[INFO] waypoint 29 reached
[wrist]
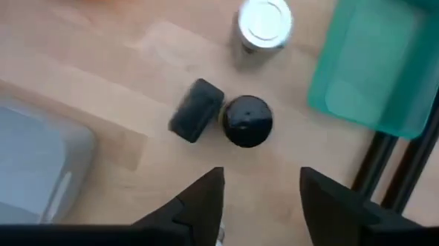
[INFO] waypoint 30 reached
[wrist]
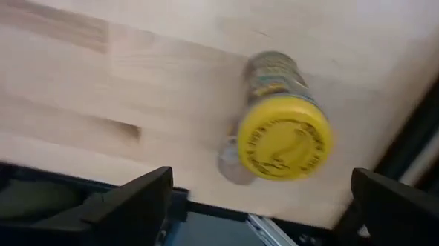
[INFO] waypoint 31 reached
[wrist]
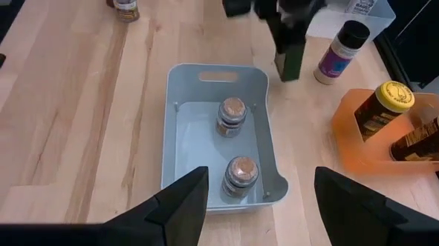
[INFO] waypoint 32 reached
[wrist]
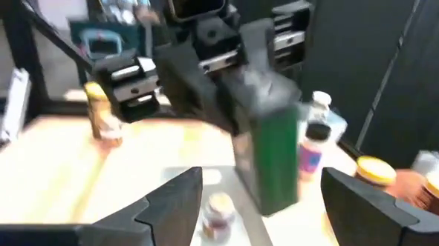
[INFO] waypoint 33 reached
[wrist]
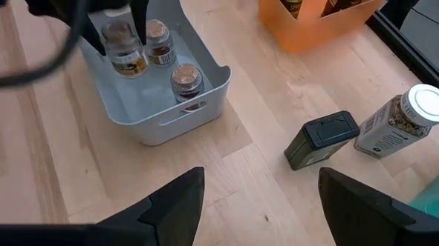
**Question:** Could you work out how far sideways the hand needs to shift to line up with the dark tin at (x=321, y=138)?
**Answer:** right: 72 millimetres

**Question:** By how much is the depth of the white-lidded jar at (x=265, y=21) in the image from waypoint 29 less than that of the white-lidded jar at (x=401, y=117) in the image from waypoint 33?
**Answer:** 57 millimetres

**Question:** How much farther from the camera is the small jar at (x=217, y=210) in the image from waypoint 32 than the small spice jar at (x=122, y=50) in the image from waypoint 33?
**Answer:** 39 millimetres

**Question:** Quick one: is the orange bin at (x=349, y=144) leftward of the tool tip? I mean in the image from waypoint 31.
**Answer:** no

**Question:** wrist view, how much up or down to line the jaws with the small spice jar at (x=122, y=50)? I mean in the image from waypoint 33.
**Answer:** up: 50 millimetres

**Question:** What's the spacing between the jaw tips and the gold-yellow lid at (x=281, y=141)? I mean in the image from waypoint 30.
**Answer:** 20 millimetres

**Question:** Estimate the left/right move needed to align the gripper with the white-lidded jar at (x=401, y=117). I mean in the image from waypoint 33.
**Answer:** right: 161 millimetres

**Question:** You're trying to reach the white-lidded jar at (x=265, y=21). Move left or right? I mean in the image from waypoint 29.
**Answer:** right

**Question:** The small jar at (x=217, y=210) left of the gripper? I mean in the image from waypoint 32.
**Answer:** yes

